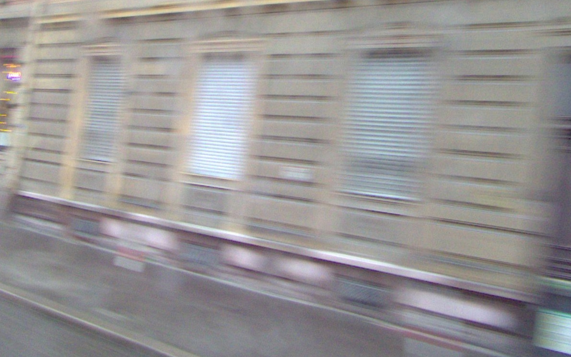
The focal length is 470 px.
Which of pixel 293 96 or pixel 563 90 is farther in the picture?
pixel 293 96

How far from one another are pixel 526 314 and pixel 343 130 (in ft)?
9.73

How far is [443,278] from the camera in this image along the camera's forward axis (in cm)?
590

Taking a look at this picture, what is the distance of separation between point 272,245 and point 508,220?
116 inches

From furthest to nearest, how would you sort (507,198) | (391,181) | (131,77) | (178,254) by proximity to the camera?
(131,77)
(178,254)
(391,181)
(507,198)

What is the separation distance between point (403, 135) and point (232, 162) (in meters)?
2.59

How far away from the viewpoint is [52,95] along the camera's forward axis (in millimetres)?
8930

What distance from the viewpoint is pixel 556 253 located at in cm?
578

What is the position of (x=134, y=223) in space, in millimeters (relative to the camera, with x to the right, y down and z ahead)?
(-2633, 761, 7971)

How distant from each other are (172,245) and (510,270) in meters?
4.74

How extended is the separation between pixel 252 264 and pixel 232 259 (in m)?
0.34

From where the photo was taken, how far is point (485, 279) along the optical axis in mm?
5805

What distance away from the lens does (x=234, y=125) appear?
7.51 meters

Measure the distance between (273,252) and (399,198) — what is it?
1862 mm

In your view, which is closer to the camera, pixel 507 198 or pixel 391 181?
pixel 507 198

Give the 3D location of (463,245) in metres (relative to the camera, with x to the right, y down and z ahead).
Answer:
(2.06, 0.77, 5.89)

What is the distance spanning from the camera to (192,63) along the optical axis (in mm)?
7720

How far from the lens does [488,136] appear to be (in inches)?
231

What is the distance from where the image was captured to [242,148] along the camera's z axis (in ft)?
23.9

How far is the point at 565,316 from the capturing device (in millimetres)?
5092

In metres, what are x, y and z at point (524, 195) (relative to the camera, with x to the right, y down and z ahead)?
(2.65, 0.19, 5.72)

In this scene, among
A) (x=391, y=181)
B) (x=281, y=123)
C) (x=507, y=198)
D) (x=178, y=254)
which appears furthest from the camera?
(x=178, y=254)

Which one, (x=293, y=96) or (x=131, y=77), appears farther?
(x=131, y=77)
